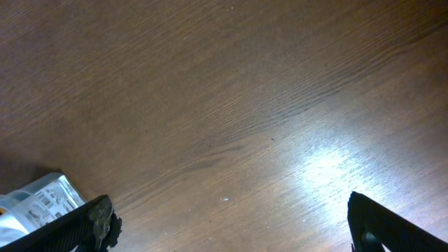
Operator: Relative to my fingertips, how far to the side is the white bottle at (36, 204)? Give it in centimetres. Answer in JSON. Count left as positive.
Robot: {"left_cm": 20.8}
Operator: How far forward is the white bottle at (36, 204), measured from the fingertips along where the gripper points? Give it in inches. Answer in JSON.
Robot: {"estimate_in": 4.7}
